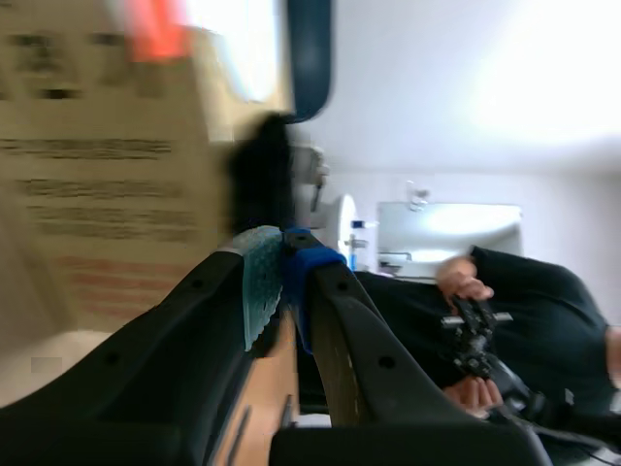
how far away is the spot at (x=257, y=175) from the camera in this shot
Answer in cm. 13.9cm.
Estimate the real-world distance between the spot at (x=257, y=175) and the spot at (x=98, y=165). Answer in cm. 5.8cm.
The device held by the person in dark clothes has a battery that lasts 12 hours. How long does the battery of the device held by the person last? The device's battery lasts 12 hours.
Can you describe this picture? A dark gripper with blue and teal-coloured tips is closed in front of a blurry brown surface with printed text, while a person in dark clothes holds a device in a white-walled room.
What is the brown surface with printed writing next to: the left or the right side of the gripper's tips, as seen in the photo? The left side
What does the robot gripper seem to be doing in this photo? Holding or picking something up
Taking depth into account, what's the distance between the surface at (x=351, y=24) and the person at (x=529, y=311), in cm? 111.0cm.
